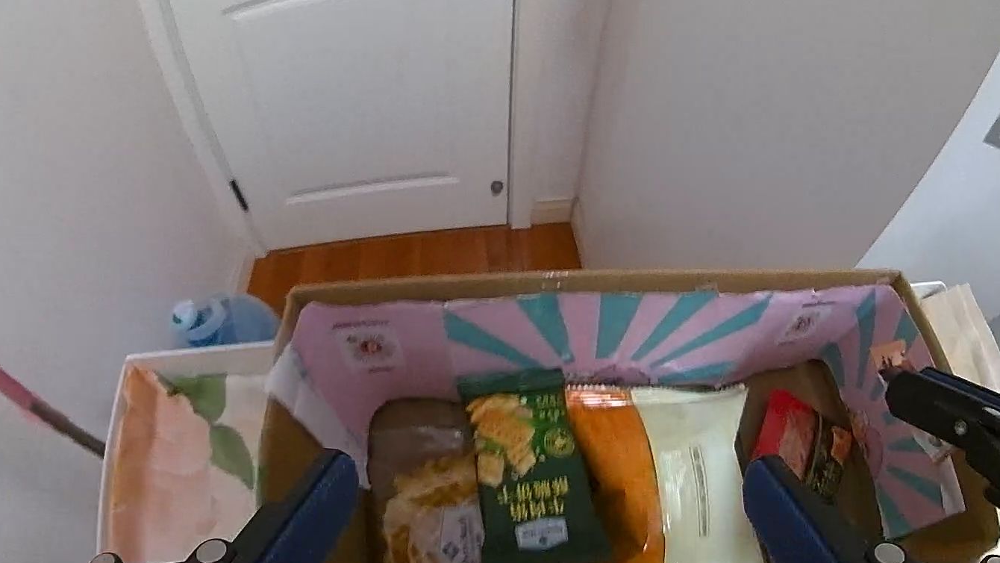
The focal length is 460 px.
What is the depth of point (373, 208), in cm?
117.2
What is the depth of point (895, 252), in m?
0.310
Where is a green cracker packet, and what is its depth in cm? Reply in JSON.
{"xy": [533, 482], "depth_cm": 18.6}
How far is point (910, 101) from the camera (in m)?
0.224
